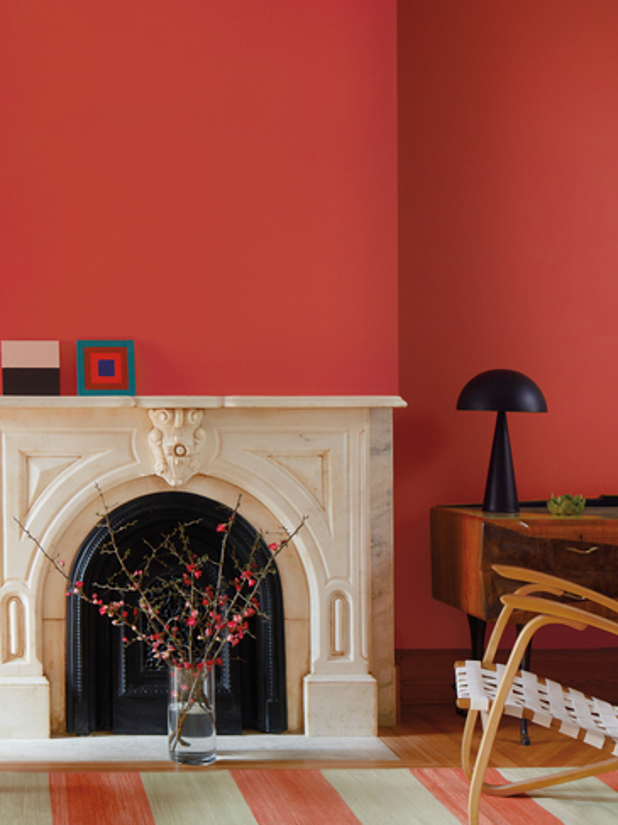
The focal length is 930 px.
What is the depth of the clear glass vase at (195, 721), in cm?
323.6
